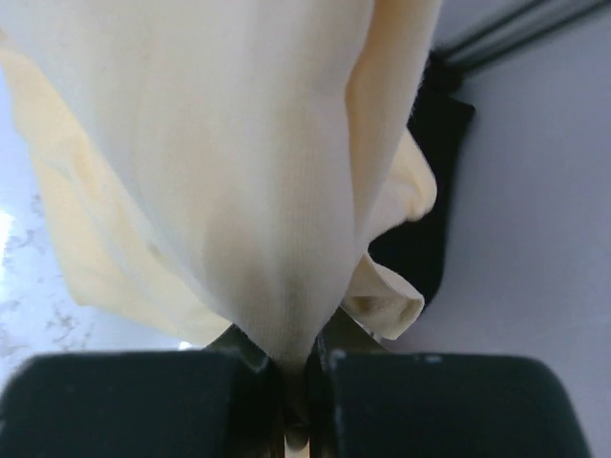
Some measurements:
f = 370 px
The distance from the camera to the surface at (x=444, y=172) is 339 mm.
From where the picture was taken, the surface at (x=603, y=313) is about 192 mm away.
The surface at (x=532, y=136) and the surface at (x=531, y=228) are 67 mm apart.
